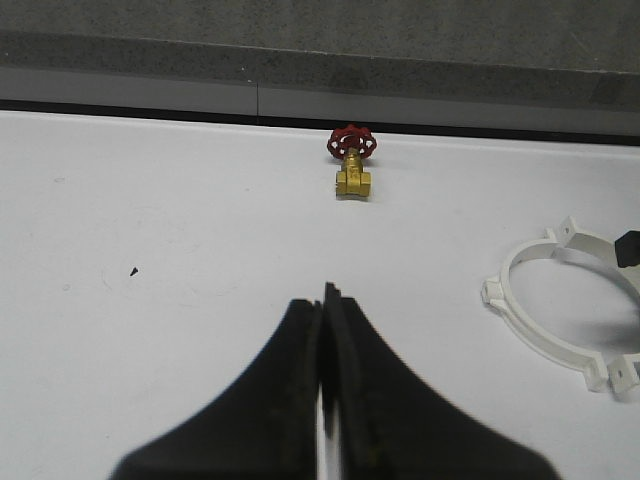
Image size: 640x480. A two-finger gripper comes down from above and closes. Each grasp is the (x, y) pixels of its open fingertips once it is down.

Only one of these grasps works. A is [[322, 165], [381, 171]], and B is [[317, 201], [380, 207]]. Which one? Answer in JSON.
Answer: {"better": "A", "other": "misses"}

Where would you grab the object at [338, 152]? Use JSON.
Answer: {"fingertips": [[332, 165], [372, 171]]}

